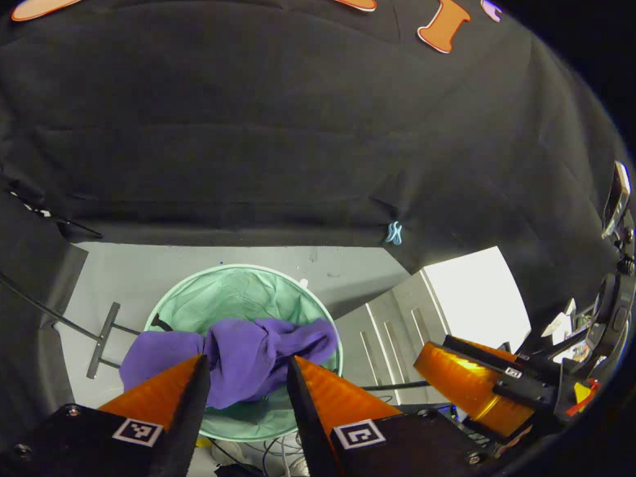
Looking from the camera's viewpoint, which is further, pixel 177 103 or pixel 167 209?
pixel 167 209

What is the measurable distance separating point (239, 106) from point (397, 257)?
1132 millimetres

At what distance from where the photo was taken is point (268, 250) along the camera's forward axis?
1.101 metres

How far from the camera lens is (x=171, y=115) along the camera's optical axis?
47.0 cm

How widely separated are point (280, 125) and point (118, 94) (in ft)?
1.322

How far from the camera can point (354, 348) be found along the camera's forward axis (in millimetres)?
766

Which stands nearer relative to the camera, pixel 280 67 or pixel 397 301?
pixel 280 67

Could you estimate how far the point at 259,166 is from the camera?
0.706 metres

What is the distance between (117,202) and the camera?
2.028ft

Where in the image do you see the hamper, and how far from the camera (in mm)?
[222,294], 507 mm

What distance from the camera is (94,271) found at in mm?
672

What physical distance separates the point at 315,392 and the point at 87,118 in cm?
68.7

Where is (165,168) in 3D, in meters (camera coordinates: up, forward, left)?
(0.227, 0.598, 0.401)

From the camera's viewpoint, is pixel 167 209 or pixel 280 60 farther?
pixel 167 209

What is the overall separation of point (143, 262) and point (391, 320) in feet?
2.851

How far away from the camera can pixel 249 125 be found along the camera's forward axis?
583 mm

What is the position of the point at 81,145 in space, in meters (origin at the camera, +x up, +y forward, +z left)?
(0.278, 0.397, 0.546)

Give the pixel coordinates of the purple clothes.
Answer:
(239, 356)

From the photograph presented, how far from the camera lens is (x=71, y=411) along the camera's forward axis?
0.037 metres
